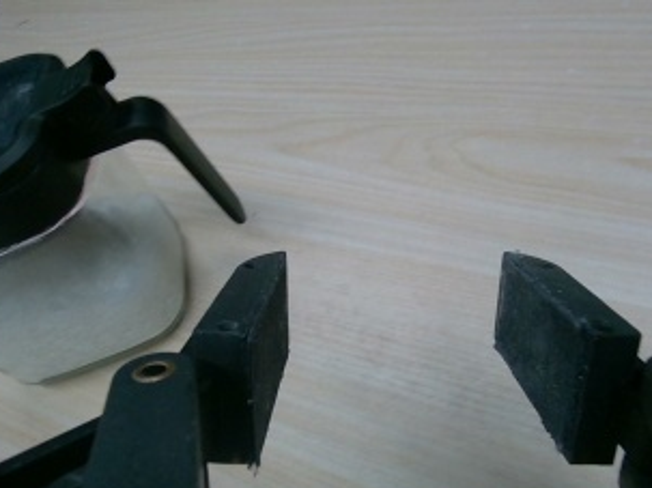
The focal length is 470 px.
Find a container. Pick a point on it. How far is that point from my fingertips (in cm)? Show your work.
Where the fingertips would meet: pixel (391, 284), depth ≈ 11.2 cm
Container: pixel (18, 216), depth ≈ 12.1 cm
Ahead = object depth - fingertip depth = 12.1 - 11.2 = 0.9 cm
Right of the fingertips ≈ -9.6 cm
Down from the fingertips ≈ -1.7 cm
Total distance = √(ahead² + right² + down²) = √(0.9² + (-9.6)² + (-1.7)²) = 9.8 cm
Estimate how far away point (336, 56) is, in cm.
28.9
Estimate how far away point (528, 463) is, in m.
0.13
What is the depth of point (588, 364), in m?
0.07
